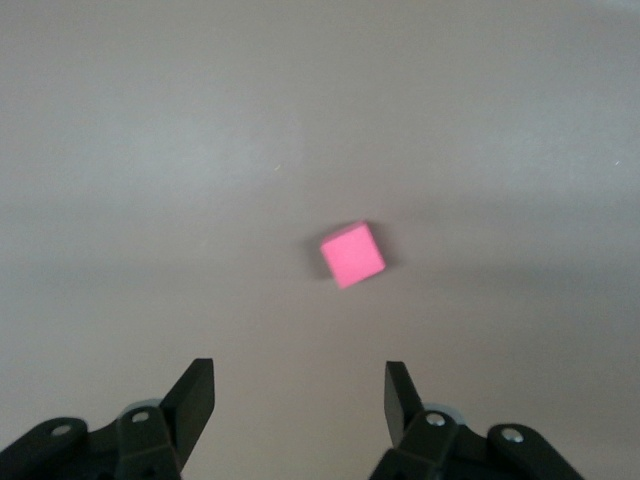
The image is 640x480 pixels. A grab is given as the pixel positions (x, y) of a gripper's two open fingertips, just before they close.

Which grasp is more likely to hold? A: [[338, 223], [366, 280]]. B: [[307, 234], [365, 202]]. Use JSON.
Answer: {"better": "A", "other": "slips"}

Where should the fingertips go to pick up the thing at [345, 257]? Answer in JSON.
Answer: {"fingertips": [[323, 264], [381, 238]]}

